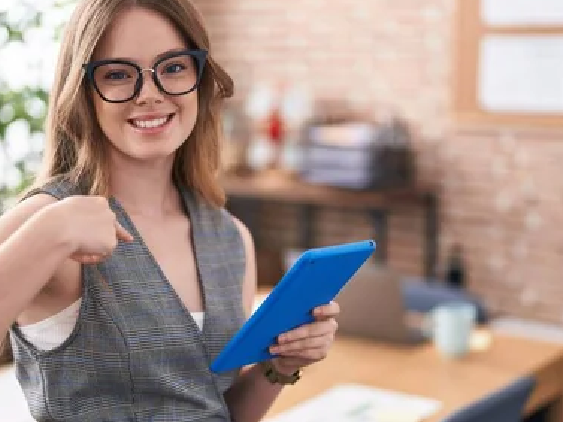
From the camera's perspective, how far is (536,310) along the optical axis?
4.89 m

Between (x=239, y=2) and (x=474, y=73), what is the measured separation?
4.21 ft

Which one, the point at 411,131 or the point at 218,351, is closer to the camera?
the point at 218,351

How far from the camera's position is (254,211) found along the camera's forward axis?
5614 millimetres

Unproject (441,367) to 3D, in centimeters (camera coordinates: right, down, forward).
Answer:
(44, 43, 315)

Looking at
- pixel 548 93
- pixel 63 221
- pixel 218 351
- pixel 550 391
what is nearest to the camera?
pixel 63 221

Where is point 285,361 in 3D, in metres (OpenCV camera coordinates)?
(0.01, 0.24, 1.80)

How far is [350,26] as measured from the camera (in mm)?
5241

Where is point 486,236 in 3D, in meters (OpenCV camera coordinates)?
(0.89, 0.11, 4.97)

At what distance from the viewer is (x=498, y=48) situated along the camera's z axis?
15.9ft

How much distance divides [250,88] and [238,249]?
3.72m

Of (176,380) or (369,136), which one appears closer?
(176,380)

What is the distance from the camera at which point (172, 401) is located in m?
1.67

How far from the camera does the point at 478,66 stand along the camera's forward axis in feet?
16.1

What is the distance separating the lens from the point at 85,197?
146 centimetres

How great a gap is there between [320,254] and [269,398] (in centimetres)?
41

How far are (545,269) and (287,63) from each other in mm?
1563

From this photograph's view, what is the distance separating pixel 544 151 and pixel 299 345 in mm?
3250

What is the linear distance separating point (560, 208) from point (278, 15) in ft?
5.38

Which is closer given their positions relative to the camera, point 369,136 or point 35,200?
point 35,200

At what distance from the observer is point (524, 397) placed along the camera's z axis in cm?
273

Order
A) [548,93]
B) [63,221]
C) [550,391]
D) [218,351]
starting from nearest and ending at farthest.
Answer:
1. [63,221]
2. [218,351]
3. [550,391]
4. [548,93]

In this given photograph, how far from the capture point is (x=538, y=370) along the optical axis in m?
3.16
